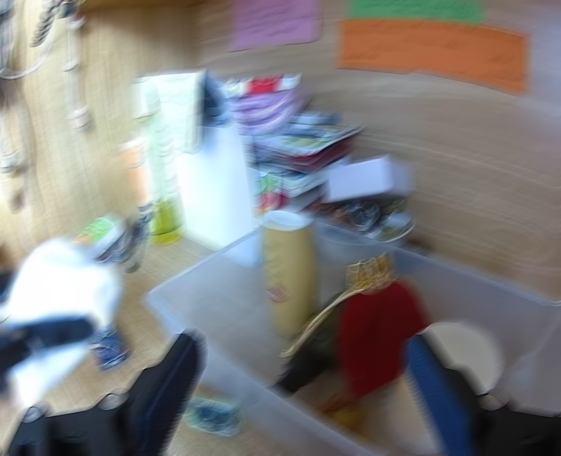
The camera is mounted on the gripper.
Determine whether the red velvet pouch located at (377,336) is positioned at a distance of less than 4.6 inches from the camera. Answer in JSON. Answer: {"result": false}
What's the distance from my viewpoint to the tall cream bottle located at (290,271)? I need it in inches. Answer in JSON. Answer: {"result_in": 8.2}
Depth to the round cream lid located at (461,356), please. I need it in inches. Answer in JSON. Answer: {"result_in": 5.3}
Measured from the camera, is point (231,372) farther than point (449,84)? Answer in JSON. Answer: {"result": false}
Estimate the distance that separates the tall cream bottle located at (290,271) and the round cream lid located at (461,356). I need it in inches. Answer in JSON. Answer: {"result_in": 4.9}
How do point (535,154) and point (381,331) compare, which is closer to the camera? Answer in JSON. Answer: {"result": "point (381,331)"}
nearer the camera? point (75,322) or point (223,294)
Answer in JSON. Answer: {"result": "point (75,322)"}
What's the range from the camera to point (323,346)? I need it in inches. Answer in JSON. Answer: {"result_in": 7.6}
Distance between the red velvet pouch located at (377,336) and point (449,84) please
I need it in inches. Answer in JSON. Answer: {"result_in": 10.0}
